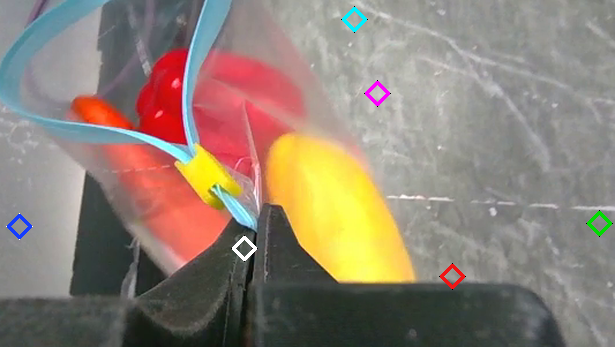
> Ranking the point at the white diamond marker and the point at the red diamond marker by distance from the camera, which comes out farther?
point at the red diamond marker
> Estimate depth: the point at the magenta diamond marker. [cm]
48.8
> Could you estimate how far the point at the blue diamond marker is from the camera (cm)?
42.8
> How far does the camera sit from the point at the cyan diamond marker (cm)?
50.2
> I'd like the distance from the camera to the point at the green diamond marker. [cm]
48.3
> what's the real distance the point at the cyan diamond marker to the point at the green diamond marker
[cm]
30.4
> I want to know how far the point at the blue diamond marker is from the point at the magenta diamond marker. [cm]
35.0
